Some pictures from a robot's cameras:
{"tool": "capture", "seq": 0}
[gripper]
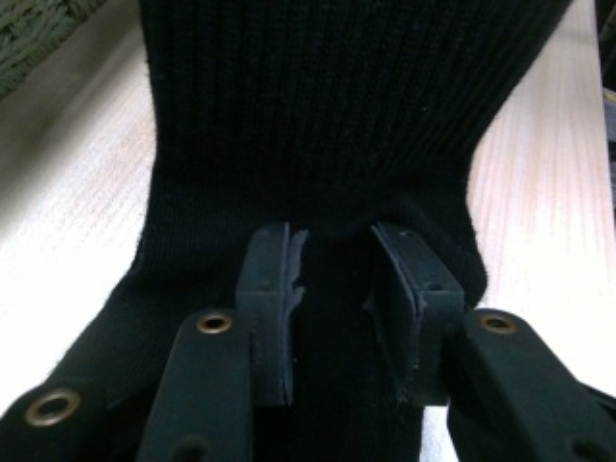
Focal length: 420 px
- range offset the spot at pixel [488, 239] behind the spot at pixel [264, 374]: 6.9 cm
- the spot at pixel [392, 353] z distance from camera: 8.3 cm
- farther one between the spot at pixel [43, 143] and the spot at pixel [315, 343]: the spot at pixel [43, 143]
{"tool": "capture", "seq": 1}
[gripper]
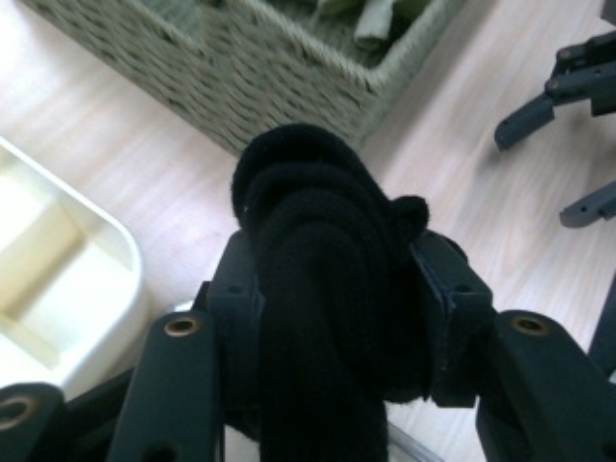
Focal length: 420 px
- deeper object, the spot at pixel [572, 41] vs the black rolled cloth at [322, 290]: the spot at pixel [572, 41]
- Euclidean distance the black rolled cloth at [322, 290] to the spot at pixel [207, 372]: 2.5 cm
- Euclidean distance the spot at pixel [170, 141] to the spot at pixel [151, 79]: 3.8 cm
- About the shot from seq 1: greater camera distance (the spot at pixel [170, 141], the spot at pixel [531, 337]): the spot at pixel [170, 141]
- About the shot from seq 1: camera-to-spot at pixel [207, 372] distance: 6.0 cm
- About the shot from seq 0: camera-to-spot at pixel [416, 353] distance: 7.2 cm
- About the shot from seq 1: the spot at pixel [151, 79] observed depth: 25.1 cm
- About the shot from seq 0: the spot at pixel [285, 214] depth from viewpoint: 10.2 cm
